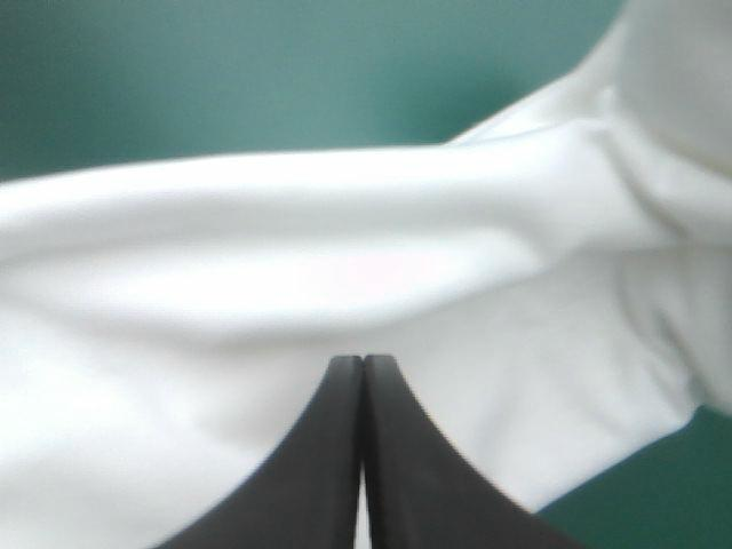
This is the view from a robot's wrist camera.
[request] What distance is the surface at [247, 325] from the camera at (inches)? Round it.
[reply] 7
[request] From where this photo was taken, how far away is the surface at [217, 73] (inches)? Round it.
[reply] 7
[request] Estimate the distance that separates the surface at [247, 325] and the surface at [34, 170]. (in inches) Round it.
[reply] 3
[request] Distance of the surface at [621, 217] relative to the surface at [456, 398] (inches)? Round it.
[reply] 3
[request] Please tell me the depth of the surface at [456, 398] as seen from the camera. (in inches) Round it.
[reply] 7
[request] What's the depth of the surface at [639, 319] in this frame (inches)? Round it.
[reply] 7
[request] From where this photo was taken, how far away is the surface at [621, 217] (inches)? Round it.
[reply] 7
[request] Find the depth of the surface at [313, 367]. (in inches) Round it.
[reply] 7
